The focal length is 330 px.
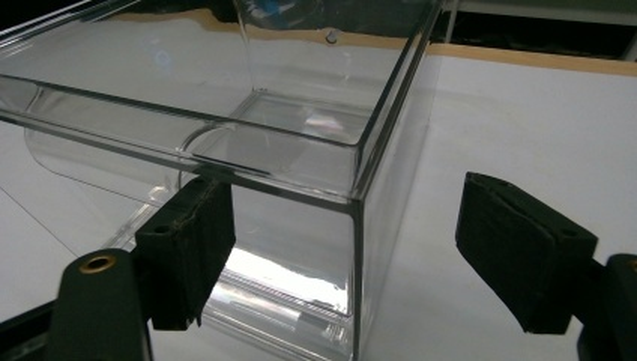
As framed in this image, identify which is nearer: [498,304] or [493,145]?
[498,304]

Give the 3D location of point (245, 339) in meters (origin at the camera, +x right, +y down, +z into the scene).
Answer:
(-0.033, 0.072, 0.148)

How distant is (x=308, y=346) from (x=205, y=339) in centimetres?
4.8

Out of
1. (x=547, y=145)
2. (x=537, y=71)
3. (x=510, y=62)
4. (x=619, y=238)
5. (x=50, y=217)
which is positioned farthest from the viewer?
(x=510, y=62)

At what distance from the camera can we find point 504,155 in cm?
22.2

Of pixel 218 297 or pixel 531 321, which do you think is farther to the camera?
pixel 218 297

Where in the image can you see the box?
(248, 142)

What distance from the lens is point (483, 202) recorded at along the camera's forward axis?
0.285 ft

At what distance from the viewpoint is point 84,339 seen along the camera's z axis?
0.150ft

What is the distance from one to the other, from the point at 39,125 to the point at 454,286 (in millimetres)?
171

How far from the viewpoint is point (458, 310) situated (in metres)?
0.151

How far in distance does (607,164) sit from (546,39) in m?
1.892

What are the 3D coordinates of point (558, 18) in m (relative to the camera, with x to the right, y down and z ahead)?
(1.065, -0.715, 1.437)

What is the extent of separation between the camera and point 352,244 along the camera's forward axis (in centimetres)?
6.1

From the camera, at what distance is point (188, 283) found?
0.068 metres

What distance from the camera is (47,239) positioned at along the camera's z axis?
0.199 metres

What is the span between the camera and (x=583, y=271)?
0.067m

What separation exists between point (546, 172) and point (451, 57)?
0.165 meters
